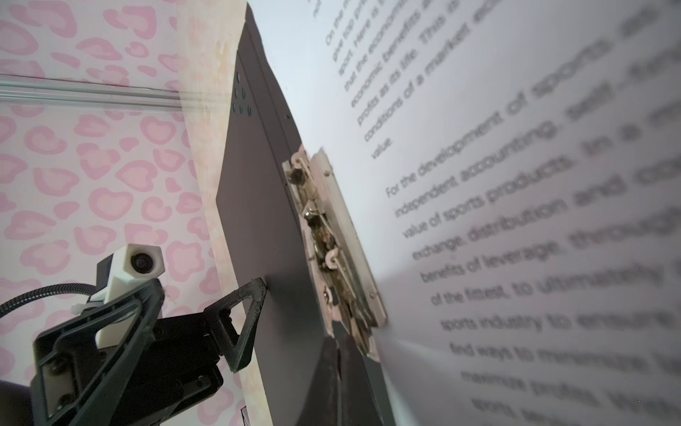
closer one (the metal clip @ (332, 240), the point at (255, 320))	The metal clip @ (332, 240)
the point at (78, 158) camera depth	0.506m
the point at (401, 138) z-depth	0.067m
sensor-to-point at (195, 82) distance	0.362m
further back: the point at (143, 309) or the point at (155, 255)	The point at (155, 255)
